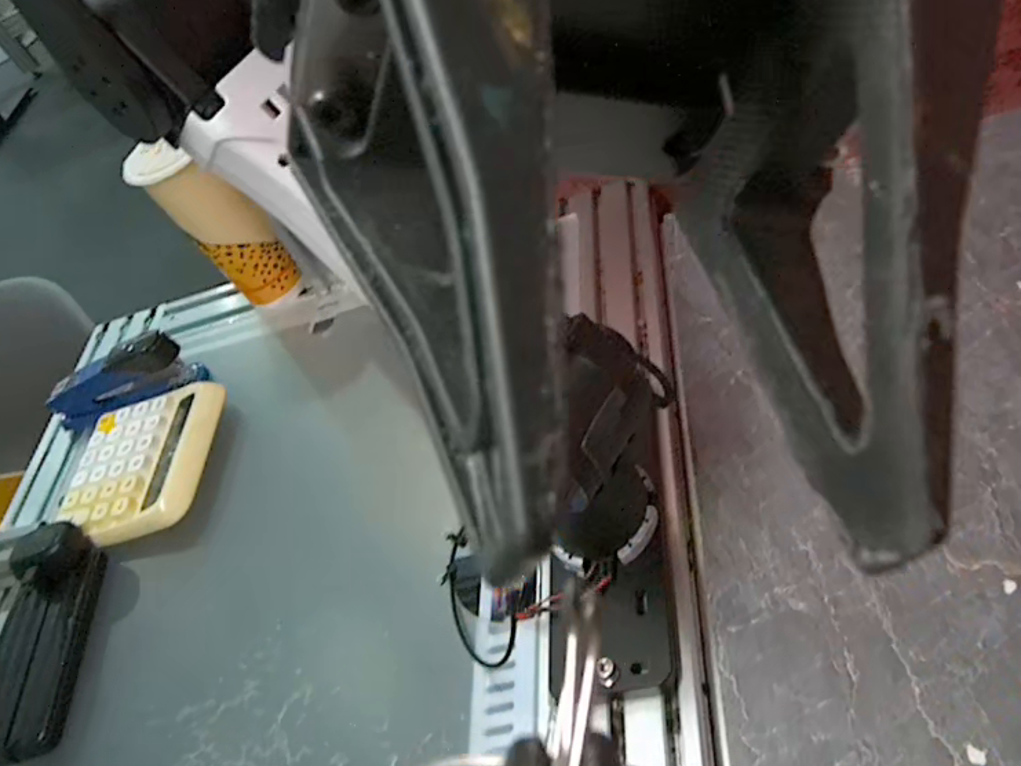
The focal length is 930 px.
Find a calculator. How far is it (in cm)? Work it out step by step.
Pixel: (139, 459)
Edge pixels: (111, 543), (164, 394)
Apparent size = √((164 − 111)² + (543 − 394)²) = 158 px
True size ≈ 11.9 cm
Distance = focal length × true size ÷ apparent size = 930 × 11.9 ÷ 158 = 70.0 cm
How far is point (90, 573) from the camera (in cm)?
69.0
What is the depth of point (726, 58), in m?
0.157
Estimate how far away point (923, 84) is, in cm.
11.5
